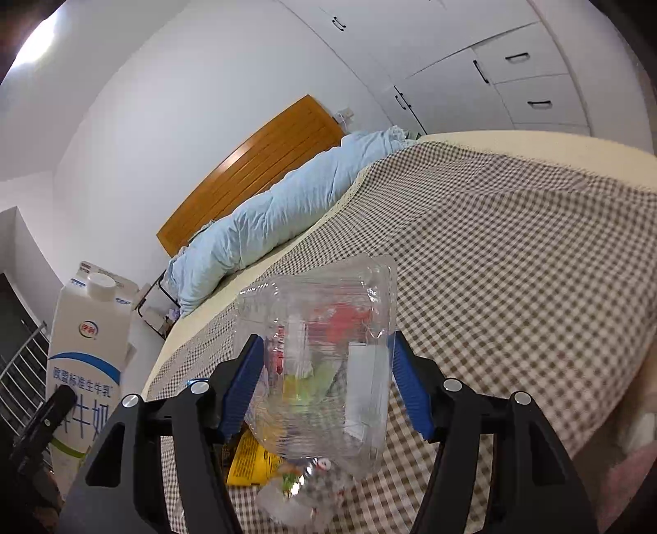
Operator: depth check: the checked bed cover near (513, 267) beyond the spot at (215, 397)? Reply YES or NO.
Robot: YES
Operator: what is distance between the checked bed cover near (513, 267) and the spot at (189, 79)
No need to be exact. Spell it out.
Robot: two hundred fifty-five centimetres
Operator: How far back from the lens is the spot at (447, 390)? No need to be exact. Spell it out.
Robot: seven centimetres
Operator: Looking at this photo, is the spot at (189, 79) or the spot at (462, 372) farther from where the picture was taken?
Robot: the spot at (189, 79)
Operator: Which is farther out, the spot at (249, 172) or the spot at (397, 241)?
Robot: the spot at (249, 172)
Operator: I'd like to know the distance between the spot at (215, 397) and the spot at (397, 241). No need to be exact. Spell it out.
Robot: forty-four centimetres
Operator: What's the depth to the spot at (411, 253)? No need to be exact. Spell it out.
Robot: forty-two centimetres
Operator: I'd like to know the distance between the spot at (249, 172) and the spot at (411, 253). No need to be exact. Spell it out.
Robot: one hundred eighty-one centimetres
